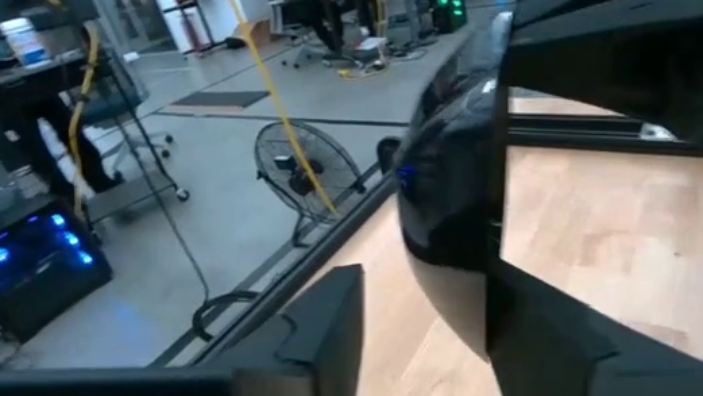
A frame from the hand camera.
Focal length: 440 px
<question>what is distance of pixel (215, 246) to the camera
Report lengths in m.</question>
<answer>2.36 m.</answer>
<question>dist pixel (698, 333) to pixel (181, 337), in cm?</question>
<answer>184 cm.</answer>
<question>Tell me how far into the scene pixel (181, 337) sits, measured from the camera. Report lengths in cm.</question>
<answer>182 cm.</answer>
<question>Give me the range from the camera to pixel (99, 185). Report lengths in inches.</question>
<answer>126 in.</answer>
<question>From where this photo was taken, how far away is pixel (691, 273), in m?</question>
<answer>0.37 m.</answer>
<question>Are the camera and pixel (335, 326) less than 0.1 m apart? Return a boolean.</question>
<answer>True</answer>
